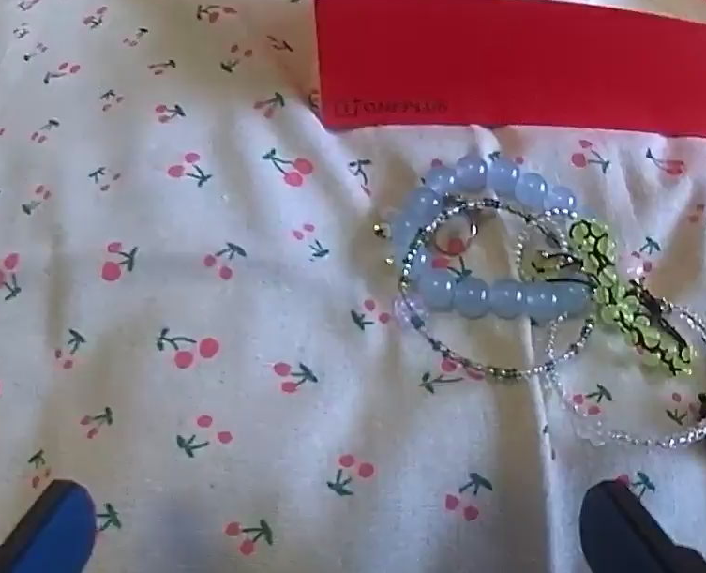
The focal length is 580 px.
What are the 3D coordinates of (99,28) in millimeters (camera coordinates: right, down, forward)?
(-121, -128, 242)

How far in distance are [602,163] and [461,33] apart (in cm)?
7.2

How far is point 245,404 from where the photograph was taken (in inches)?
6.16

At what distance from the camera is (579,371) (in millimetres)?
165

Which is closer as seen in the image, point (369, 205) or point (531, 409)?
point (531, 409)

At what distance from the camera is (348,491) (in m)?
0.146

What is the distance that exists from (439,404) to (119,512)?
9.4 centimetres

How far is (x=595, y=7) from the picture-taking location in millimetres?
163

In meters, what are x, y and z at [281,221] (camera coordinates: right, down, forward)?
(-0.023, -0.021, 0.187)

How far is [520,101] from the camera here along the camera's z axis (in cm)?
20.0

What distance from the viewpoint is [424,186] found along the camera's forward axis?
0.642 feet

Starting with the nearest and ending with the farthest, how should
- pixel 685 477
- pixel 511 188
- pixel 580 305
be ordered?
pixel 685 477 → pixel 580 305 → pixel 511 188

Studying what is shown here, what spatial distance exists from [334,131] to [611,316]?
11.7cm

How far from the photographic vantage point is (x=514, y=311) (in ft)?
0.565

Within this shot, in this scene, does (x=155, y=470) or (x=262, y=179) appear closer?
(x=155, y=470)

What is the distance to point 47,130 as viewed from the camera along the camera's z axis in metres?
0.213

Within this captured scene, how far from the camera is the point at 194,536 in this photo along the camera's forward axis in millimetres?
137

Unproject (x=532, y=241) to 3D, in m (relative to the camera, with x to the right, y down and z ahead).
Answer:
(0.059, -0.015, 0.184)

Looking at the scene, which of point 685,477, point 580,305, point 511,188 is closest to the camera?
point 685,477

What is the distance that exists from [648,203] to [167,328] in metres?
0.172

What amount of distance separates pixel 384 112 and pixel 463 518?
0.141 meters

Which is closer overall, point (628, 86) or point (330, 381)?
point (330, 381)

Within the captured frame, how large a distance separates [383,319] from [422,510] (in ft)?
0.192
